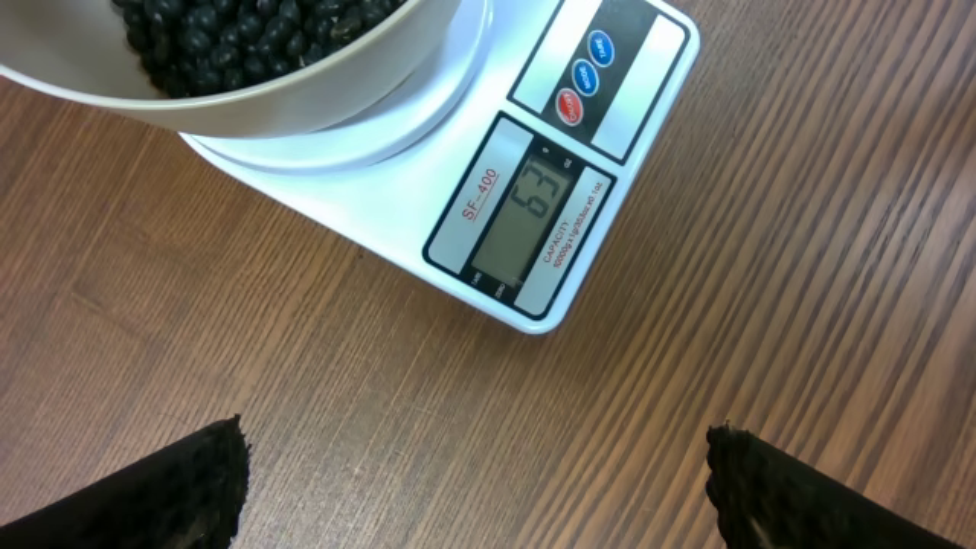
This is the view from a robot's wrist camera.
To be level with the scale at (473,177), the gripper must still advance 12.3 centimeters.
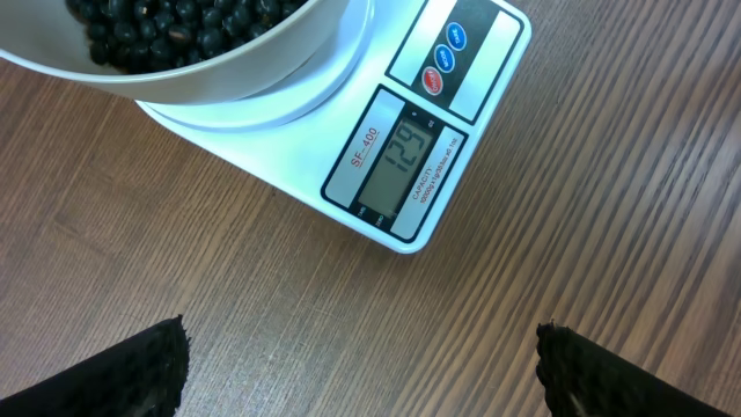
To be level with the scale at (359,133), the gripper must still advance 12.5 centimeters.
